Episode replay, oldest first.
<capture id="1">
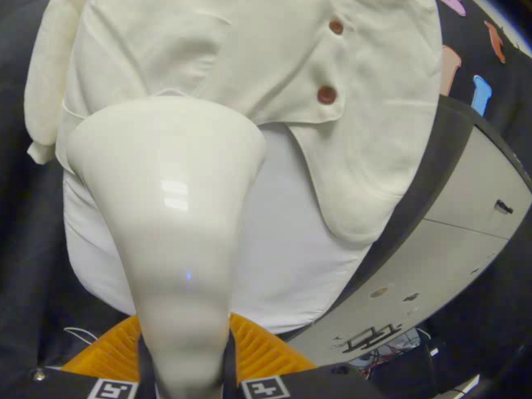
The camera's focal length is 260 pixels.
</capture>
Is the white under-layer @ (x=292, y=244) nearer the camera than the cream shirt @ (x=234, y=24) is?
no
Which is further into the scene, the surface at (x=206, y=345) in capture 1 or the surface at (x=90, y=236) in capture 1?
Of the surface at (x=206, y=345) in capture 1 and the surface at (x=90, y=236) in capture 1, the more remote from the camera is the surface at (x=90, y=236) in capture 1.
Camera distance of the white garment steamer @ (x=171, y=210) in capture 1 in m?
The white garment steamer @ (x=171, y=210) in capture 1 appears at a camera distance of 0.097 m.
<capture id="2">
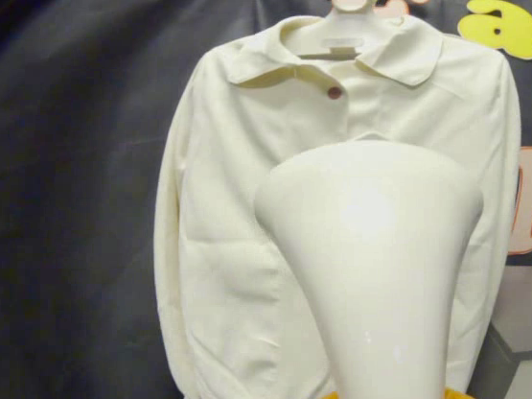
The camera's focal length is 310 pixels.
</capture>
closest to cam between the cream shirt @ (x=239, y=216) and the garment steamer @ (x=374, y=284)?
In the depth comparison of the cream shirt @ (x=239, y=216) and the garment steamer @ (x=374, y=284), the closer one is the garment steamer.
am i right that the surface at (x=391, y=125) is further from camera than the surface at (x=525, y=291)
no
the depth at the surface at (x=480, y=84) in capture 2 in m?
Along the camera's viewing axis, the surface at (x=480, y=84) in capture 2 is 0.253 m out.
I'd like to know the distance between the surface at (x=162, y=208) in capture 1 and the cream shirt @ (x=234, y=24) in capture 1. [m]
A string stretched from the surface at (x=162, y=208) in capture 1 to the cream shirt @ (x=234, y=24) in capture 1 would measure 0.158 m.
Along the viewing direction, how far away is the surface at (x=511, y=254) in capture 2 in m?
The surface at (x=511, y=254) in capture 2 has a depth from the camera of 0.540 m.
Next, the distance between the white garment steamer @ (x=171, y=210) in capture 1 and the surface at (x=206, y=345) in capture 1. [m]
The straight-line distance between the white garment steamer @ (x=171, y=210) in capture 1 and the surface at (x=206, y=345) in capture 1 is 0.067 m.
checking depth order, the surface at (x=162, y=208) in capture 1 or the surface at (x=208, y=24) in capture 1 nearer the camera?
The nearer to the camera, of the surface at (x=162, y=208) in capture 1 and the surface at (x=208, y=24) in capture 1, is the surface at (x=162, y=208) in capture 1.
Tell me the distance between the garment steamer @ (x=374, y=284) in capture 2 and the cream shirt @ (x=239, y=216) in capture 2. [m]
The straight-line distance between the garment steamer @ (x=374, y=284) in capture 2 and the cream shirt @ (x=239, y=216) in capture 2 is 0.234 m.
